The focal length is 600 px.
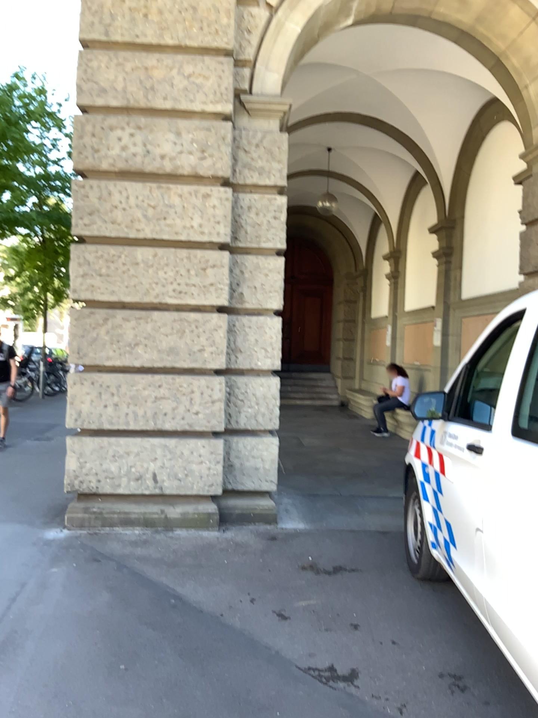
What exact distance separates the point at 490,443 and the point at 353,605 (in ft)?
5.15

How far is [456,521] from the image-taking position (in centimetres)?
305

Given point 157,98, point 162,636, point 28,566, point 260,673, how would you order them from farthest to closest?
point 157,98, point 28,566, point 162,636, point 260,673

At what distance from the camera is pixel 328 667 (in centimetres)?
284

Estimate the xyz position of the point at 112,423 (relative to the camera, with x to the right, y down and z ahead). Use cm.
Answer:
(-125, 53, 478)

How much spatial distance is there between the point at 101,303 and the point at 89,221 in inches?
25.2

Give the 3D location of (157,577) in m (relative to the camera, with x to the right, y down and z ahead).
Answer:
(-0.72, 1.40, 3.84)

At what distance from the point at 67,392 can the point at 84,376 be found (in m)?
0.21

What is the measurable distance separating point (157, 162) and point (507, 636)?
401 cm

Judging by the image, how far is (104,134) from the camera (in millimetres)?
4707

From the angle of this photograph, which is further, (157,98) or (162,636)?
(157,98)

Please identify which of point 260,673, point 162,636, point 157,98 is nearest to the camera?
point 260,673

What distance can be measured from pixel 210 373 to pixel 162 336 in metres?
0.48

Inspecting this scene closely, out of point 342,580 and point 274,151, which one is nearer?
point 342,580

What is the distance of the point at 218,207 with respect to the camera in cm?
487

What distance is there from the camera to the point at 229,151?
4.92 meters

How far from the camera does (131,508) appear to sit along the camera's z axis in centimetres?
484

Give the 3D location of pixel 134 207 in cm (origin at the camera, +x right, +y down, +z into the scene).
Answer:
(-107, -118, 476)

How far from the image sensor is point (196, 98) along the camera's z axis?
4.75m

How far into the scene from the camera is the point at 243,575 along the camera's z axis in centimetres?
396

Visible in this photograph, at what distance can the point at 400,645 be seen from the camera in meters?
3.07

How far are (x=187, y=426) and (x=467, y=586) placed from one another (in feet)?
8.61
